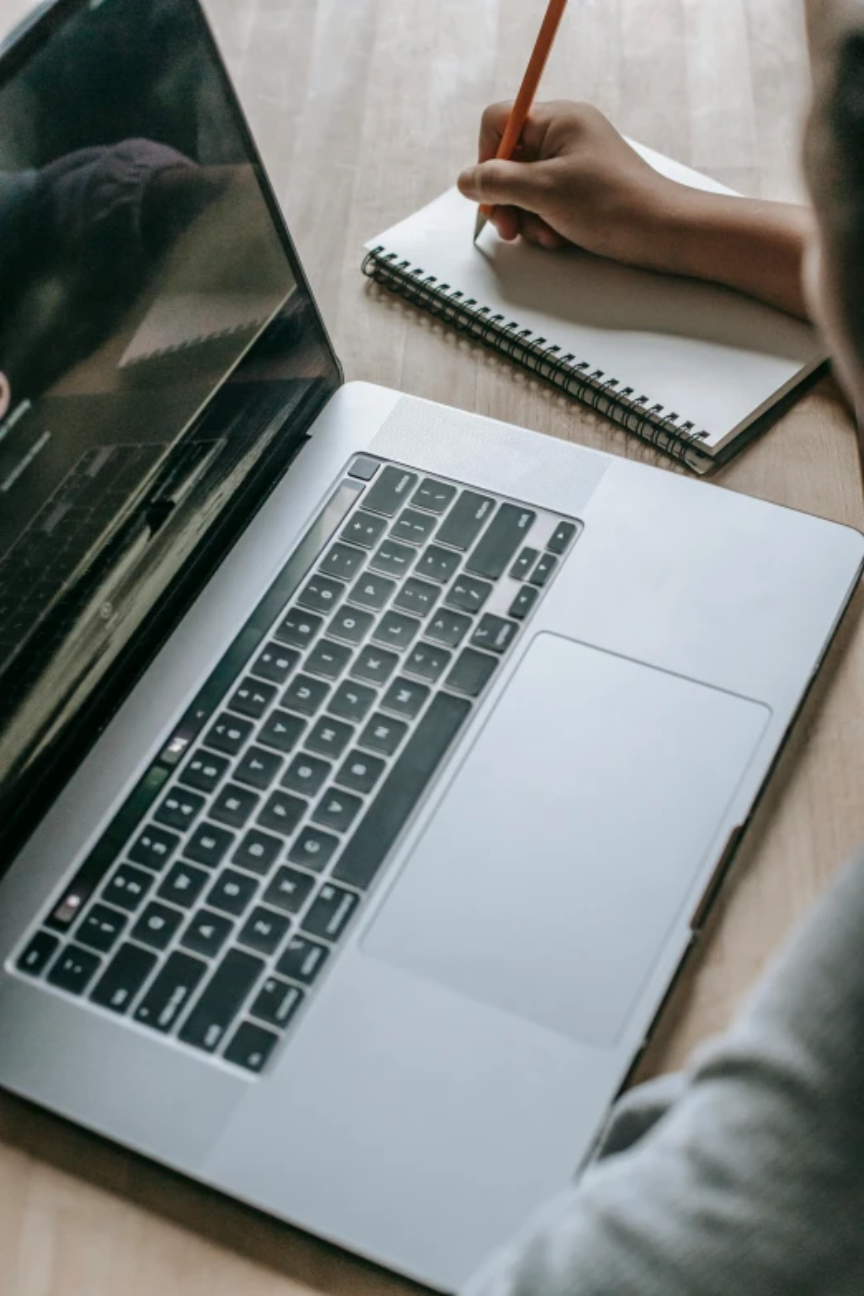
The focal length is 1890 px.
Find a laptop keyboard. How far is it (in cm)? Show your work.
Position in the image: (298, 763)
Endpoints: (129, 1017), (482, 495)
Size in the image = √((482 − 129)² + (1017 − 495)²) = 630 px
Actual size ≈ 23.9 cm
Distance = focal length × actual size / size in the image = 1890 × 23.9 / 630 = 71.7 cm
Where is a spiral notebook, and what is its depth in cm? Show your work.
Position in the image: (608, 326)
Endpoints: (373, 240), (787, 396)
Size in the image = √((787 − 373)² + (396 − 240)²) = 442 px
Actual size ≈ 19.6 cm
Distance = focal length × actual size / size in the image = 1890 × 19.6 / 442 = 83.8 cm
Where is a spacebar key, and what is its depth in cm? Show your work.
Position in the image: (401, 792)
Endpoints: (348, 883), (457, 697)
Size in the image = √((457 − 348)² + (883 − 697)²) = 216 px
Actual size ≈ 8.1 cm
Distance = focal length × actual size / size in the image = 1890 × 8.1 / 216 = 70.9 cm
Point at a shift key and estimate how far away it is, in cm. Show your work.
Position in the image: (222, 1000)
Endpoints: (194, 1045), (250, 954)
Size in the image = √((250 − 194)² + (1045 − 954)²) = 107 px
Actual size ≈ 3.8 cm
Distance = focal length × actual size / size in the image = 1890 × 3.8 / 107 = 67.1 cm
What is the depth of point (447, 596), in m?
0.759
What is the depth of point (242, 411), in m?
0.784
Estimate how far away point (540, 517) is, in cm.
78.0
